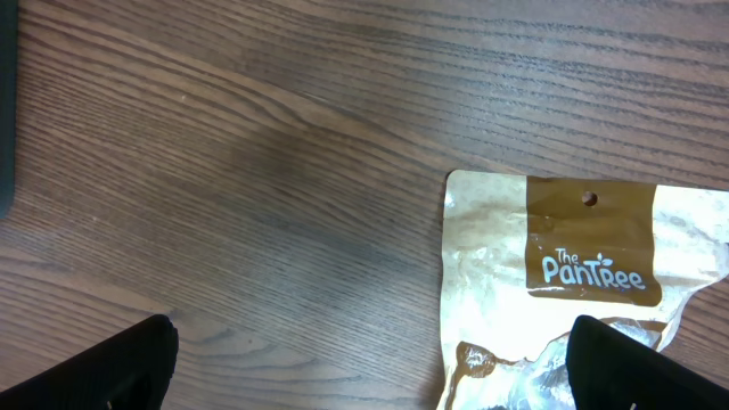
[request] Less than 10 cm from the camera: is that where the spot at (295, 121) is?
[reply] no
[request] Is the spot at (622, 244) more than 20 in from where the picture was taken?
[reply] no
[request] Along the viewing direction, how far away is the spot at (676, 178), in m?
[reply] The camera is 0.198 m from the spot at (676, 178).
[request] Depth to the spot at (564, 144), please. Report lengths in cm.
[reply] 19.9 cm.
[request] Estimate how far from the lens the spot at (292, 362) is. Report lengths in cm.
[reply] Its depth is about 25.3 cm.
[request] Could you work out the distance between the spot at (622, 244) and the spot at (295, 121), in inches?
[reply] Somewhere around 7.8 in.
